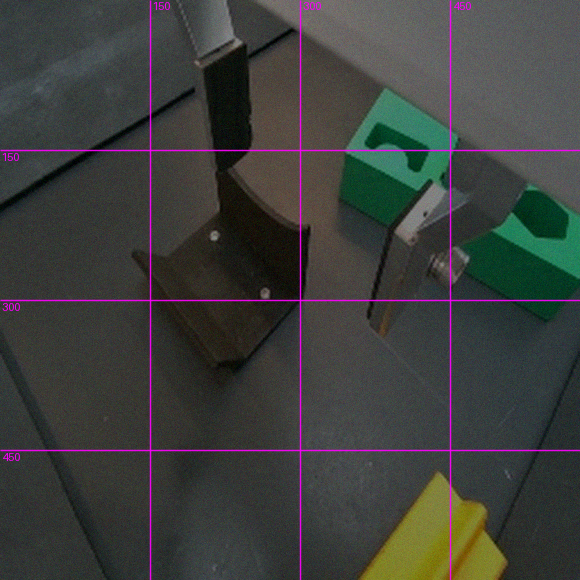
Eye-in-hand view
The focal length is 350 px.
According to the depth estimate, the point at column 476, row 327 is 0.333 m from the camera.
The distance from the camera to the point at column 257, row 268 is 0.349 m.
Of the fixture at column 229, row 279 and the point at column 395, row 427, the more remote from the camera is the fixture at column 229, row 279.
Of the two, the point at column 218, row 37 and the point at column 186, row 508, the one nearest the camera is the point at column 218, row 37.
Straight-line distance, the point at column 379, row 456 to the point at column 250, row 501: 0.104 m.
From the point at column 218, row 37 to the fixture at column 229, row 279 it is 0.212 m.
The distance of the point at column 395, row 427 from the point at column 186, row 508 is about 0.169 m.
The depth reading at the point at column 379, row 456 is 0.278 m.
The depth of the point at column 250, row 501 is 0.261 m.
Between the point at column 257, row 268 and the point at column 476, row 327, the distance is 0.214 m.
